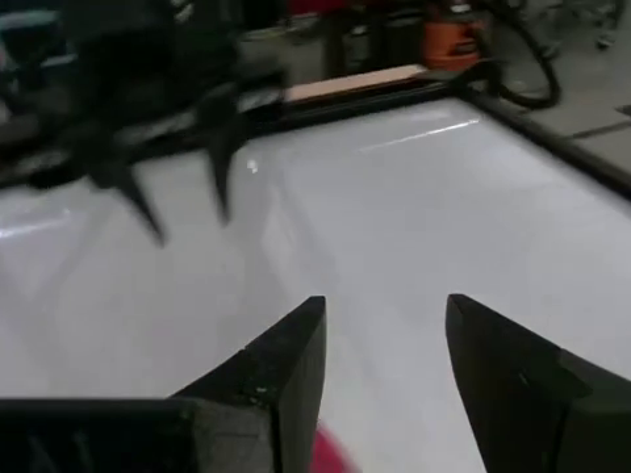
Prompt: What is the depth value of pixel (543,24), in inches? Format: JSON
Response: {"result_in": 128.9}

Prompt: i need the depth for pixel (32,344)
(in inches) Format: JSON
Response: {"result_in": 13.5}

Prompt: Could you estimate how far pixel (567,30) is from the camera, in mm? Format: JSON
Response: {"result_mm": 3305}

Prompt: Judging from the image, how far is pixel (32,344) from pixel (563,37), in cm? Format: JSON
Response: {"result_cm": 403.5}

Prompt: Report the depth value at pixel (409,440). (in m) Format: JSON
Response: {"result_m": 0.250}

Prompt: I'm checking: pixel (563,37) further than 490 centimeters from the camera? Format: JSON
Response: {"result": false}

